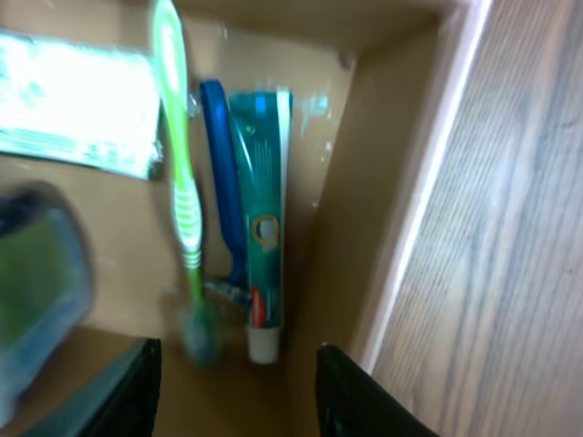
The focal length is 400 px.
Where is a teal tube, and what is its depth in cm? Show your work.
Position in the image: (261, 109)
Edges: (261, 91), (261, 362)
Apparent size = 362 - 91 = 271 px
Actual size ≈ 14.6 cm
Distance = focal length * actual size / apparent size = 400 * 14.6 / 271 = 21.5 cm
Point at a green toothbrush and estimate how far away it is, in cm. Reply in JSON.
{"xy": [202, 329], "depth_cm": 22.5}
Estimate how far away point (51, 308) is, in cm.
17.2
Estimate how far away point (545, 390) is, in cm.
25.2
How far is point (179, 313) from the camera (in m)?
0.237
